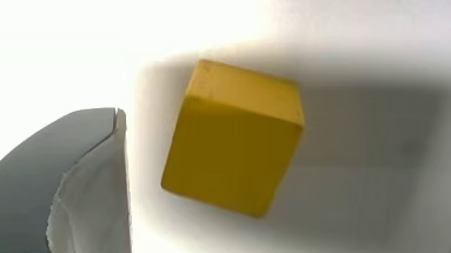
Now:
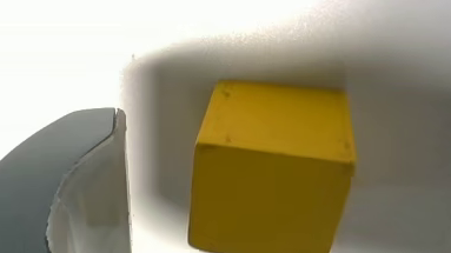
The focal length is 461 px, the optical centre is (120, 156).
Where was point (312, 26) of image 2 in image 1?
[280, 25]
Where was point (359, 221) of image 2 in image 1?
[291, 195]
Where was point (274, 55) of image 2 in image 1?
[248, 45]
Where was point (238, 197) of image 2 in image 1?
[210, 145]
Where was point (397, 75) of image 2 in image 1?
[336, 75]
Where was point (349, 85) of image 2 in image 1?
[300, 77]
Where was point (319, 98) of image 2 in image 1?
[278, 83]
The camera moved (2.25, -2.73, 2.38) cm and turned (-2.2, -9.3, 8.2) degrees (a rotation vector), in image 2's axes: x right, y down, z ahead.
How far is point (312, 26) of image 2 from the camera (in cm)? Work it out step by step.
Same point in image 1: (280, 25)
Lens distortion: small
With the camera's turn undone = (280, 25) rotated by (2.2, 9.3, -8.2) degrees = (348, -34)
Parallax in y = -34 − 26 = -60 px
Pixels from centre = -34 − 156 = -190 px
Depth = (focal length × move down − pixels from centre × move ahead) / parallax = (461 × (-2.73) − (-190) × 2.38) / (-60) = (-1258.53 − (-452.2)) / (-60) = -806.33 / (-60) = 13.4 cm
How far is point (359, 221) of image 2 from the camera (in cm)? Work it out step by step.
Same point in image 1: (291, 195)
Lens distortion: small
With the camera's turn undone = (291, 195) rotated by (2.2, 9.3, -8.2) degrees = (385, 147)
Parallax in y = 147 − 221 = -74 px
Pixels from centre = 147 − 156 = -9 px
Depth = (focal length × move down − pixels from centre × move ahead) / parallax = (461 × (-2.73) − (-9) × 2.38) / (-74) = (-1258.53 − (-21.42)) / (-74) = -1237.11 / (-74) = 16.7 cm
